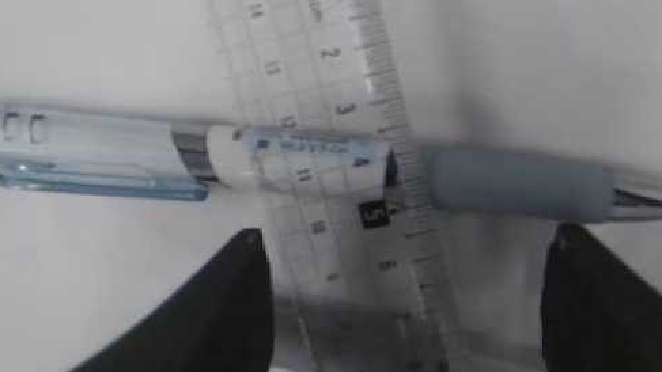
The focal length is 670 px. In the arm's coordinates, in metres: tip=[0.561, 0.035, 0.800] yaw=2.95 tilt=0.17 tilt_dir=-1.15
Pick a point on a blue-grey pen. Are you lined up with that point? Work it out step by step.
Blue-grey pen: pixel (509, 179)
Spot straight below the gripper: (404, 239)
Error right in the picture ≈ 0.018 m
Error up in the picture ≈ 0.014 m
Picture right, in the arm's axes = (cos(yaw), sin(yaw)) = (cos(2.95), sin(2.95)) = (-0.982, 0.190)
Picture up, in the arm's axes = (-sin(yaw), cos(yaw)) = (-0.190, -0.982)
Move = error right × picture right + error up × picture up = 0.018 × (-0.982, 0.190) + 0.014 × (-0.190, -0.982) = (-0.020, -0.010) m
New position = tip + move = (0.561, 0.035) + (-0.020, -0.010) = (0.541, 0.025) m
Distance to move = √((-0.020)² + (-0.010)²) = 0.022 m
Lined up (within 0.02 m)? 0.022 ≥ 0.02, so no
